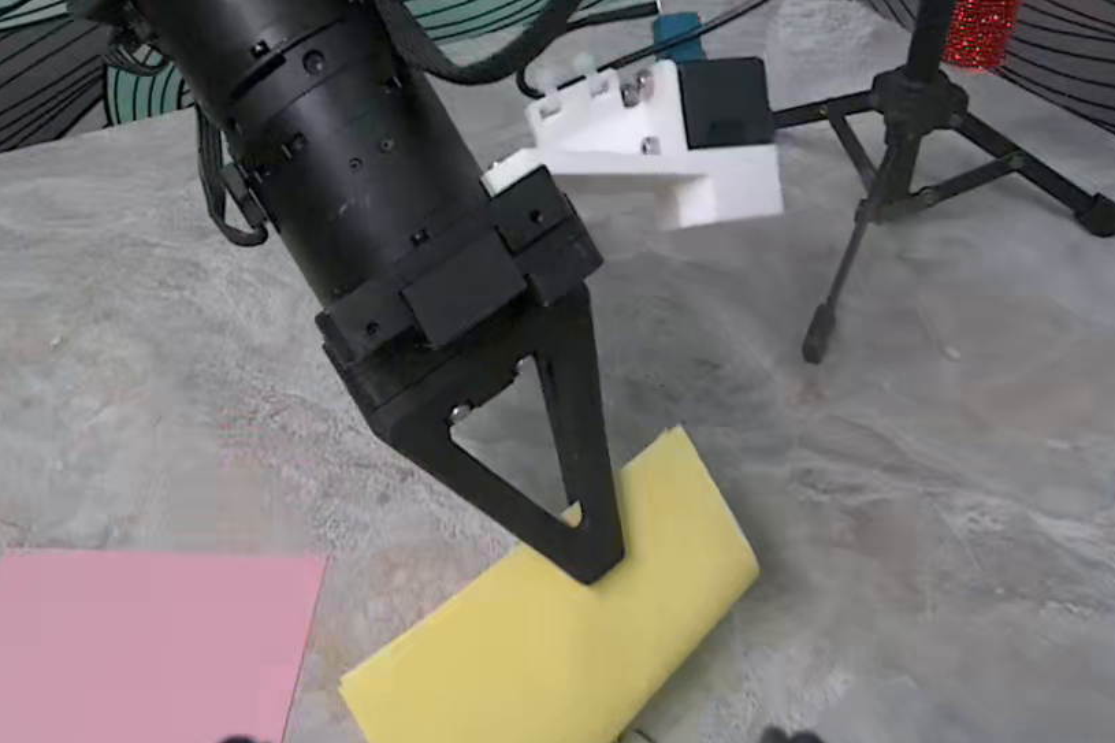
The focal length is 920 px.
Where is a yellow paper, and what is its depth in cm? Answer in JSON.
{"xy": [510, 686], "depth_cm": 25.2}
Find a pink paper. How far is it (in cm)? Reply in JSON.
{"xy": [118, 657], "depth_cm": 30.6}
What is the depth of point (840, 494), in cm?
34.2
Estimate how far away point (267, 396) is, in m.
0.40
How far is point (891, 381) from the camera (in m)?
0.39
